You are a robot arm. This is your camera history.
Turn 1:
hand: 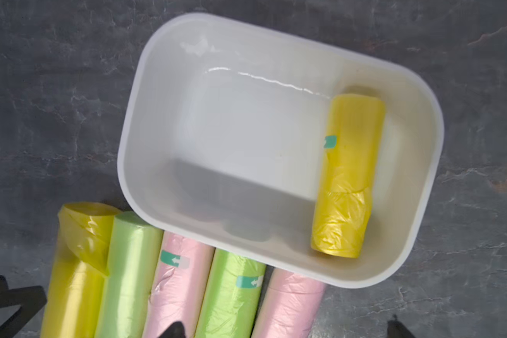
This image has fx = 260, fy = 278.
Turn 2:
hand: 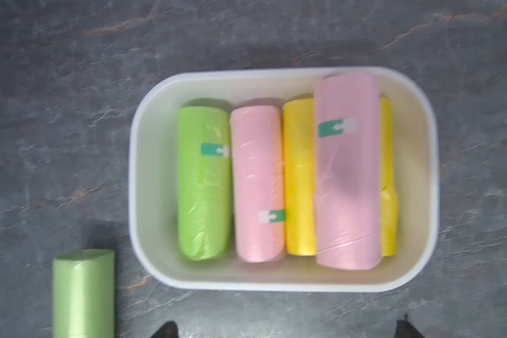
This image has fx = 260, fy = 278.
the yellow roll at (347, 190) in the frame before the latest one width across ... 4.5 centimeters
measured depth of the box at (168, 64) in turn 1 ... 23.5 centimeters
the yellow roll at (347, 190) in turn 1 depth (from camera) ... 21.7 centimeters
